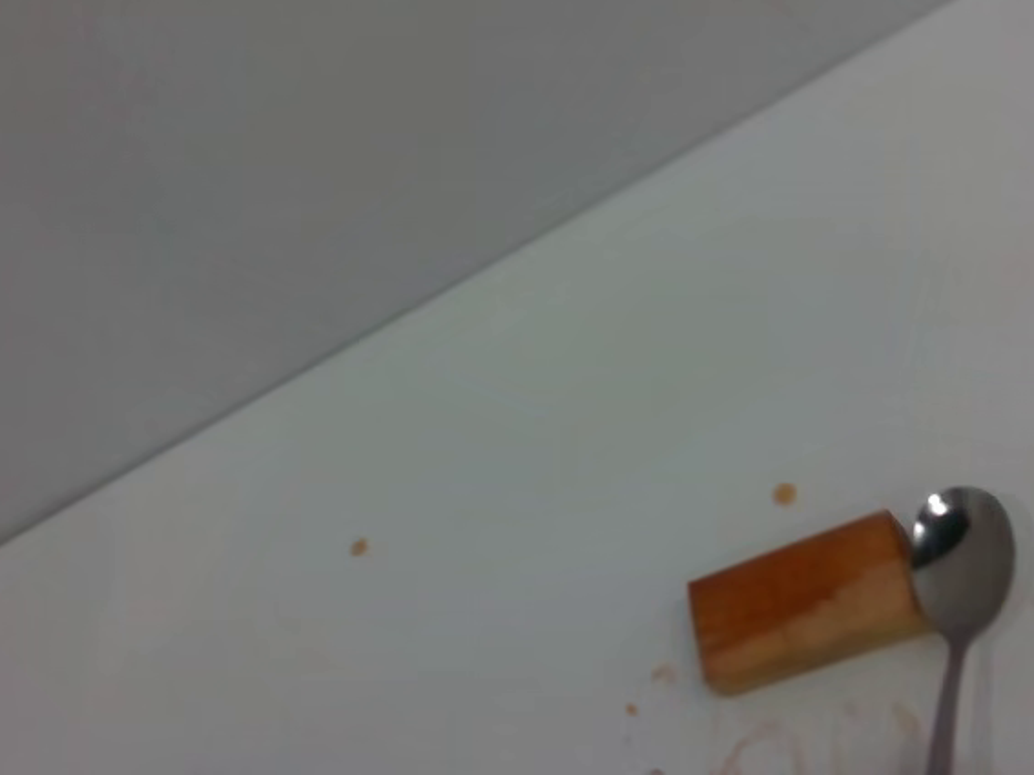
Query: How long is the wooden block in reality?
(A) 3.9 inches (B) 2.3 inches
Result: B
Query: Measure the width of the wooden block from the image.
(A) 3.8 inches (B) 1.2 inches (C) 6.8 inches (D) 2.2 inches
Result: B
